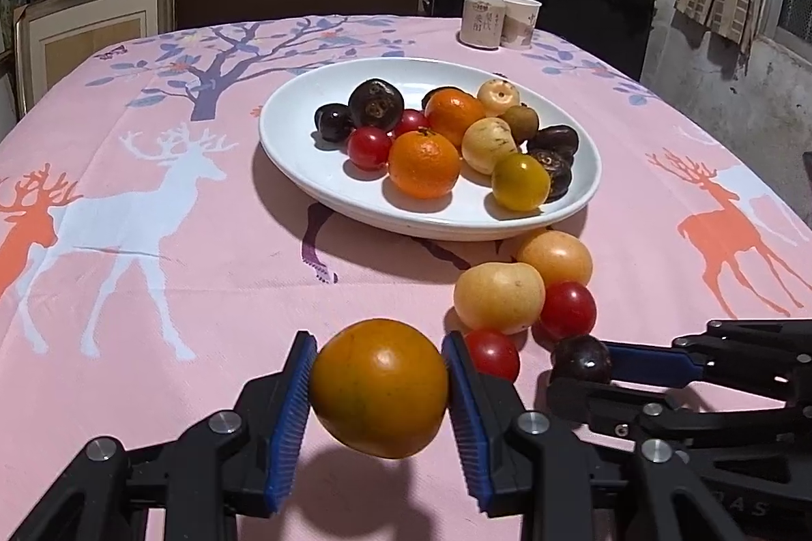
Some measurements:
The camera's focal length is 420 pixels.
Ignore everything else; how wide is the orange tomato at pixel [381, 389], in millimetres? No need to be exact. 36 mm
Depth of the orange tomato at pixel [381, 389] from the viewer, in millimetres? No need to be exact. 94 mm
